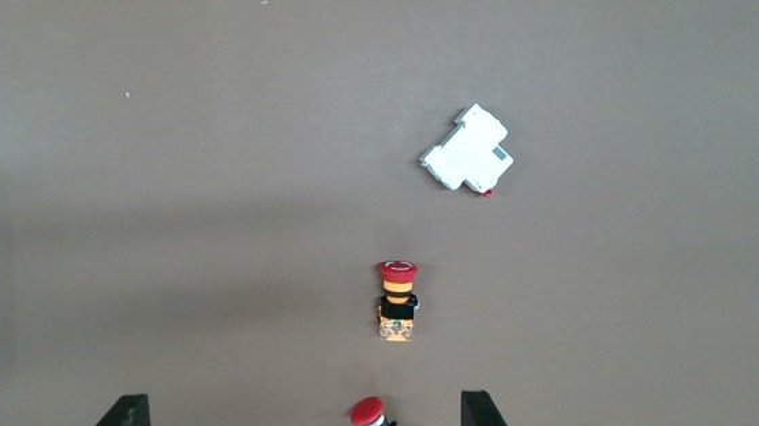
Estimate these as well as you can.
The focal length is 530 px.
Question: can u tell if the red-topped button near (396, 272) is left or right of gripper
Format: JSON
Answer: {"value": "right"}

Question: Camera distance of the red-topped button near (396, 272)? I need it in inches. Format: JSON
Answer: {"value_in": 20.8}

